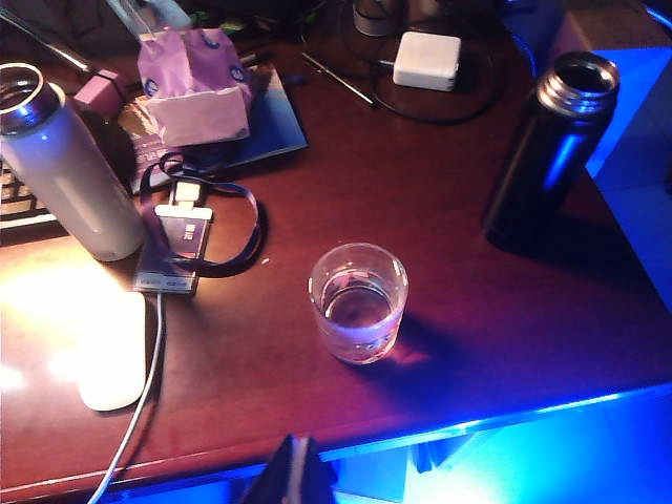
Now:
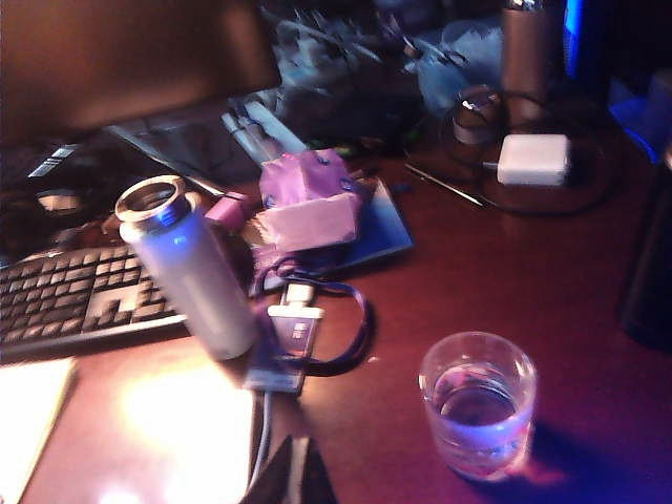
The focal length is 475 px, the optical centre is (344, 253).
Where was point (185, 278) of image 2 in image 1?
[57, 178]
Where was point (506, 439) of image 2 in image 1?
[380, 335]
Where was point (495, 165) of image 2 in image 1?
[391, 64]
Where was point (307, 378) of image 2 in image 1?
[200, 280]
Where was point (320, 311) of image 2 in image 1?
[212, 211]
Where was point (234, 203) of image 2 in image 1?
[108, 84]
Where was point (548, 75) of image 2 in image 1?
out of view
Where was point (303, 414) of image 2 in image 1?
[197, 313]
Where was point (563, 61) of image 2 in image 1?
out of view
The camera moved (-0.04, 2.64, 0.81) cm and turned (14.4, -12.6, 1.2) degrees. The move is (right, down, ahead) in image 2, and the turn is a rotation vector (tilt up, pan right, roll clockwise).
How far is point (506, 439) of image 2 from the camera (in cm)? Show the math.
Same point in image 1: (380, 335)
Lens distortion: small
Without the rotation = (380, 335) rotated by (-14.4, 12.6, -1.2) degrees = (500, 472)
Shift in y = 472 - 439 = 33 px
Pixels from centre = 472 - 253 = 219 px
Depth = (focal length * move down - pixels from centre * move ahead) / shift = (475 * 2.64 - 219 * 0.81) / 33 = (1254 - 177.39) / 33 = 1076.61 / 33 = 32.6 cm
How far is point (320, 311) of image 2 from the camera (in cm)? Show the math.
Same point in image 1: (212, 211)
Lens distortion: small
Without the rotation = (212, 211) rotated by (-14.4, 12.6, -1.2) degrees = (320, 333)
Shift in y = 333 - 311 = 22 px
Pixels from centre = 333 - 253 = 80 px
Depth = (focal length * move down - pixels from centre * move ahead) / shift = (475 * 2.64 - 80 * 0.81) / 22 = (1254 - 64.8) / 22 = 1189.2 / 22 = 54.1 cm
